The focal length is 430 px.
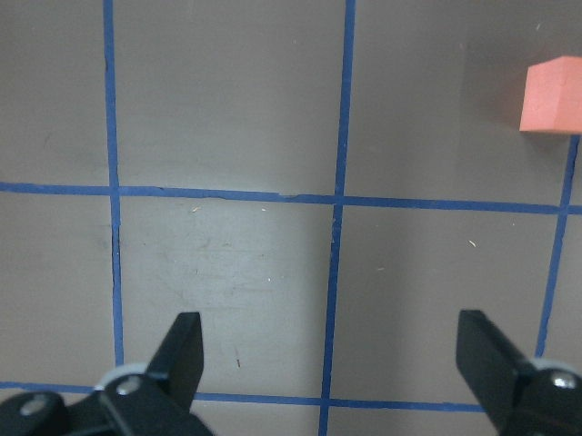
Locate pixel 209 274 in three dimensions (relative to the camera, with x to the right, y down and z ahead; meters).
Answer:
(-0.098, 0.064, 0.471)

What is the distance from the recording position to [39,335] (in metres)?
0.487

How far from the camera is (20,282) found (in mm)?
475

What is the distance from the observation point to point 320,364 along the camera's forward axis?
0.489 meters

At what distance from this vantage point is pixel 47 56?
0.431 metres

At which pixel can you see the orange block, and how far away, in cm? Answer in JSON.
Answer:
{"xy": [554, 95], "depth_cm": 38.3}

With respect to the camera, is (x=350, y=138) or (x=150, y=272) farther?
(x=150, y=272)

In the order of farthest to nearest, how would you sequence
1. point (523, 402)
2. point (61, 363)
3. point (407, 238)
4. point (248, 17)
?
1. point (61, 363)
2. point (407, 238)
3. point (248, 17)
4. point (523, 402)

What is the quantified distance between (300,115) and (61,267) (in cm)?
31.2

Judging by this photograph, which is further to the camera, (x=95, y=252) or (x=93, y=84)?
(x=95, y=252)

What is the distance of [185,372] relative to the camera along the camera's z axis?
0.401 ft

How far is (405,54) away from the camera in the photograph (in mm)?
426

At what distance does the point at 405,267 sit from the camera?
46.6 cm

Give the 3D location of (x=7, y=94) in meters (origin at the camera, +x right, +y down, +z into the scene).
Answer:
(-0.301, -0.126, 0.438)

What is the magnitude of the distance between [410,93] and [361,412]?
1.199 ft

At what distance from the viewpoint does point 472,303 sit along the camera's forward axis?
473 millimetres

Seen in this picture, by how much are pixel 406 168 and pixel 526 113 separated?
129mm

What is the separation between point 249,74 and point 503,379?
0.385 metres
